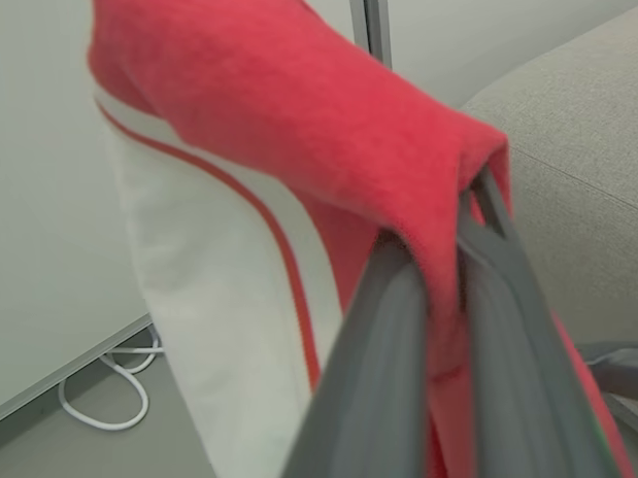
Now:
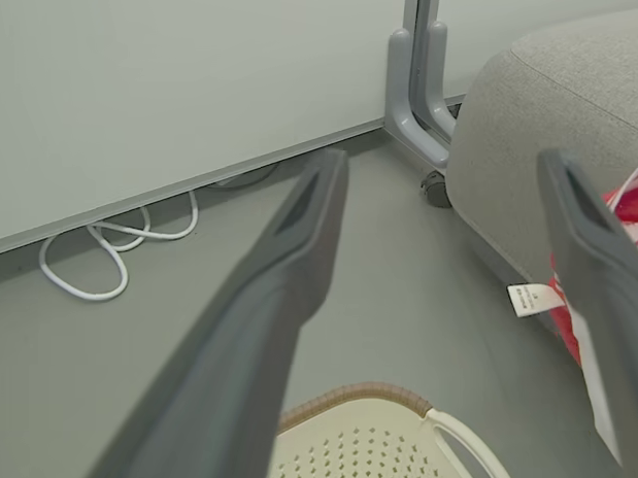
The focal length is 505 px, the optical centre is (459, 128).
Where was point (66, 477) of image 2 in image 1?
out of view
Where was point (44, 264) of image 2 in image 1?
[65, 402]
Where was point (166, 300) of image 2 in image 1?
[189, 413]
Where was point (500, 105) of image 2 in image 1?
hidden
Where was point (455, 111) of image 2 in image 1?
hidden
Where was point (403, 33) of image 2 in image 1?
hidden
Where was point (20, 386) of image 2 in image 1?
out of view
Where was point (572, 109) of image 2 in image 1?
[531, 172]
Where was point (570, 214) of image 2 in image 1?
on the gripper
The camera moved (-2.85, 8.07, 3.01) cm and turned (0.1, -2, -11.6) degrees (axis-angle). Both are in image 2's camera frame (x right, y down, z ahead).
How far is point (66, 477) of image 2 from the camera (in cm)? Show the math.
In image 1: out of view, so can't triangulate
Depth by eye ≈ 44.4 cm
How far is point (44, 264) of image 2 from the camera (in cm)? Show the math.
In image 1: (65, 402)
Lens distortion: too large to triangulate
Depth by eye ≈ 62.6 cm
